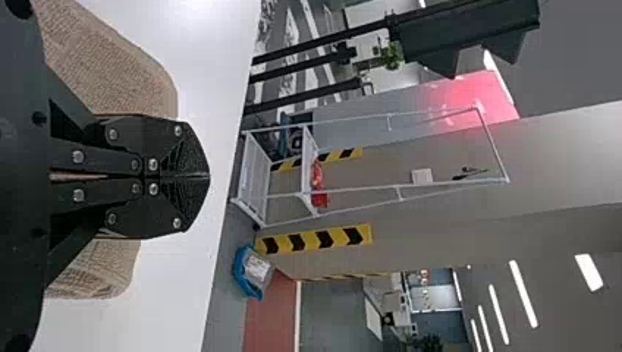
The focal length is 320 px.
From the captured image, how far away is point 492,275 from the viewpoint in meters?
7.33

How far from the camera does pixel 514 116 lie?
2108 mm

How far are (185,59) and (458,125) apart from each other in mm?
2168

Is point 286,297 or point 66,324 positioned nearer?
point 66,324

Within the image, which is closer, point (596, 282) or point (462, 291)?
point (596, 282)

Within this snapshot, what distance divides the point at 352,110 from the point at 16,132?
253.9 cm

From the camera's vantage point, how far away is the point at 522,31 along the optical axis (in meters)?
1.62

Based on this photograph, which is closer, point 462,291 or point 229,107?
point 229,107

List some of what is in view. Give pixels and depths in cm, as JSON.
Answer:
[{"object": "towel", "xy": [110, 69], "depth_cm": 21.2}]

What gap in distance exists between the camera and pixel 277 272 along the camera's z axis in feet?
8.21

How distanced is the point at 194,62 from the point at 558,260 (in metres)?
4.81

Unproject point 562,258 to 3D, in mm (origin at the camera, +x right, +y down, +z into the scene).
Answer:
(2928, 1001, 3743)

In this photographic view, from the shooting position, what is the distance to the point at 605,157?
1.76 metres

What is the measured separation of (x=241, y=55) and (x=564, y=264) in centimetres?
459.8

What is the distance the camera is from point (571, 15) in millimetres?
3474

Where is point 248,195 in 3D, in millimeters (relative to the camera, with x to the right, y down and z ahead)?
(-437, 138, 2075)

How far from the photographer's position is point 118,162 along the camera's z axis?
144 millimetres

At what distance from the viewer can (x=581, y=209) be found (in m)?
1.69
